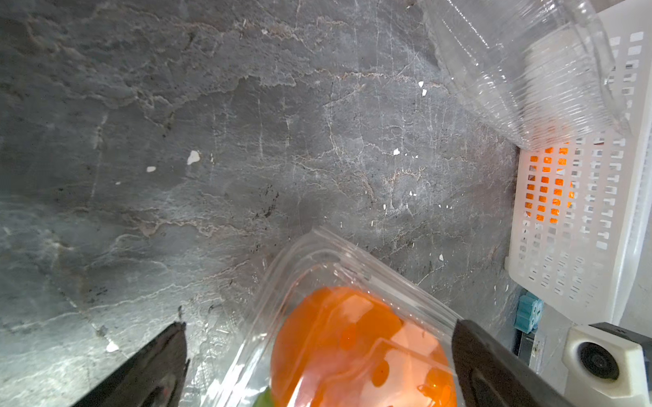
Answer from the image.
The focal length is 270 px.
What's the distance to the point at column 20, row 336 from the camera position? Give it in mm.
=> Seen from the camera, the point at column 20, row 336 lies at a depth of 94 mm.
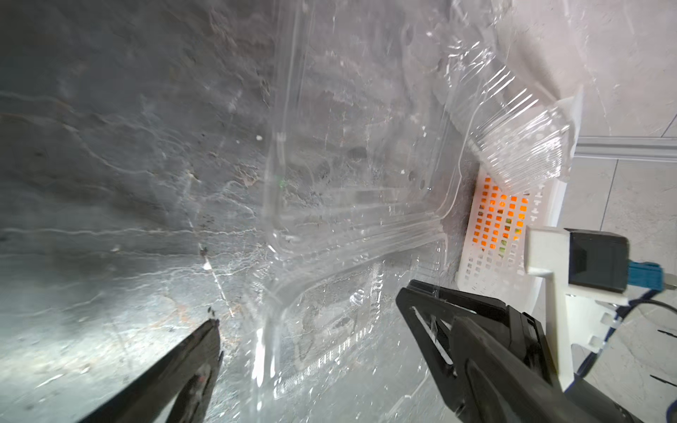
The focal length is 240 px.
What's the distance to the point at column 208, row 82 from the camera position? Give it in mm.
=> Seen from the camera, the point at column 208, row 82 lies at a depth of 108 mm.
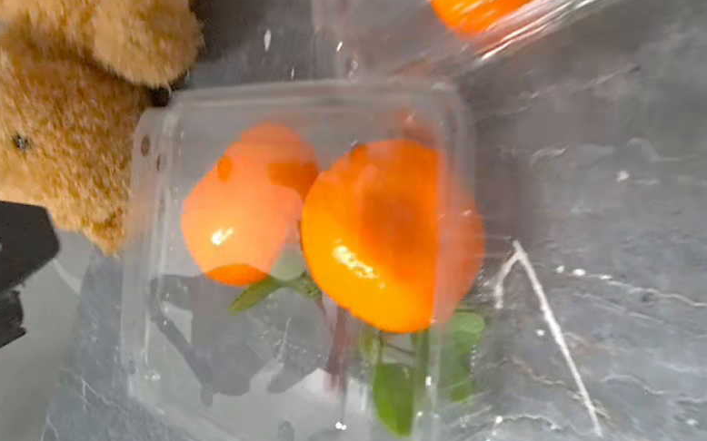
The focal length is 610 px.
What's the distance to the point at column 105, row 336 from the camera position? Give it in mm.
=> Seen from the camera, the point at column 105, row 336 lies at a depth of 445 mm.
